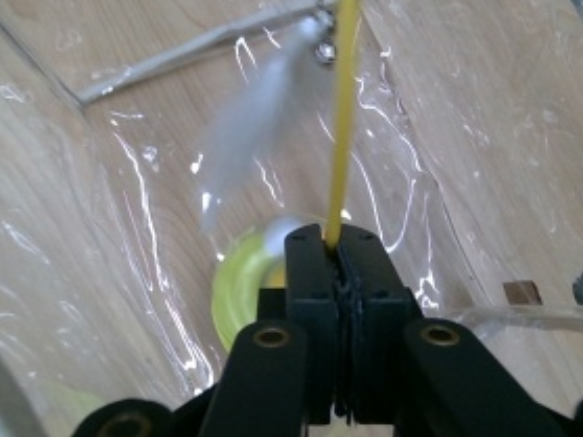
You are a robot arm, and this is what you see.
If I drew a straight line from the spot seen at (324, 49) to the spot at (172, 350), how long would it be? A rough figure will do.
About 22 cm apart.
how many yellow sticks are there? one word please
one
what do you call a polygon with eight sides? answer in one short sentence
it's called an octagon.
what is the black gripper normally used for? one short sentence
it's used for grabbing and holding things.
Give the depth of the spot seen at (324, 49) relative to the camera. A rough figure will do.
30 cm.
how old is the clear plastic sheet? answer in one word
unknown
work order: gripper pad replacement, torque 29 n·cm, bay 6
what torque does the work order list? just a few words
29 n·cm
